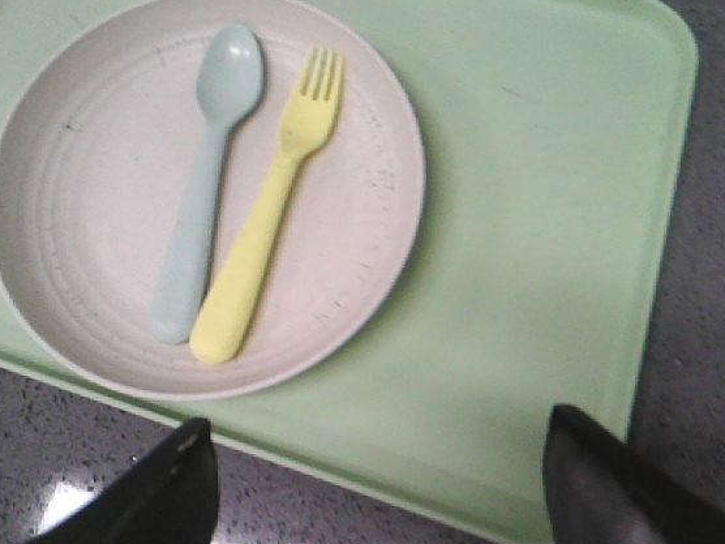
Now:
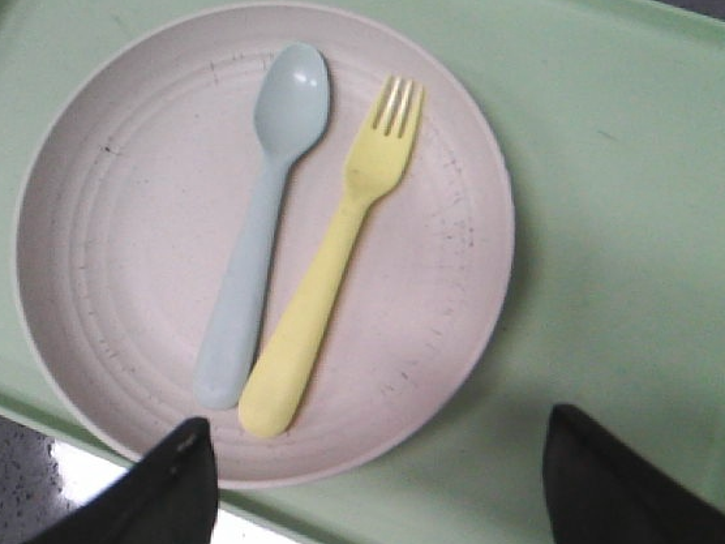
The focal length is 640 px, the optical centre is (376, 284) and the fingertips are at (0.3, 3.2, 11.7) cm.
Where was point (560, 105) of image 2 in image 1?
[466, 67]
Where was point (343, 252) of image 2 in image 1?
[279, 201]
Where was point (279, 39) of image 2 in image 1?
[217, 23]
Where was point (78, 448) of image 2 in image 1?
[52, 385]
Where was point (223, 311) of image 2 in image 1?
[174, 257]
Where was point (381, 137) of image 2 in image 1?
[309, 101]
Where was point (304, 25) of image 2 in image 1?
[237, 8]
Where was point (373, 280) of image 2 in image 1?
[307, 225]
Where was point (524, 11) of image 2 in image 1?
out of view
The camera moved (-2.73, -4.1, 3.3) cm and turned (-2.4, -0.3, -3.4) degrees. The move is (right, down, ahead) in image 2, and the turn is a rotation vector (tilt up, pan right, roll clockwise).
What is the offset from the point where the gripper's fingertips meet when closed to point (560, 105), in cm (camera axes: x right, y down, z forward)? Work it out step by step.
In image 1: (466, 67)
Lens distortion: small
With the camera's turn undone = (466, 67) rotated by (2.4, 0.3, 3.4) degrees = (485, 42)
Shift in x = 485 - 560 = -75 px
Pixels from centre = 485 - 376 = 109 px
Depth = (focal length · move right - pixels from centre · move ahead) / shift = (640 · (-2.73) - 109 · 3.3) / (-75) = (-1747.2 - 359.7) / (-75) = -2106.9 / (-75) = 28.1 cm
Right of the camera = (x - centre x) · depth / focal length = (560 - 376) · 28.1 / 640 = 8.1 cm
Down from the camera = (y - centre y) · depth / focal length = (105 - 284) · 28.1 / 640 = -7.9 cm
From the fingertips = (right, down, depth) - fingertips = (8.1, -7.9, 28.1) - (0.3, 3.2, 11.7) = (7.8, -11.1, 16.4) cm
Would closing now pinch that exact spot? no
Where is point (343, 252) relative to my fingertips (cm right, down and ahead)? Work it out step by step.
In image 1: (279, 201)
Lens distortion: small
With the camera's turn undone = (279, 201) rotated by (2.4, 0.3, 3.4) degrees = (288, 168)
Shift in y = 168 - 252 = -84 px
Pixels from centre = 168 - 284 = -116 px
Depth = (focal length · move down - pixels from centre · move ahead) / shift = (640 · (-4.1) - (-116) · 3.3) / (-84) = (-2624 - (-382.8)) / (-84) = -2241.2 / (-84) = 26.7 cm
Right of the camera = (x - centre x) · depth / focal length = (343 - 376) · 26.7 / 640 = -1.4 cm
Down from the camera = (y - centre y) · depth / focal length = (252 - 284) · 26.7 / 640 = -1.3 cm
From the fingertips = (right, down, depth) - fingertips = (-1.4, -1.3, 26.7) - (0.3, 3.2, 11.7) = (-1.7, -4.5, 15.0) cm
Would closing now pinch that exact spot? no
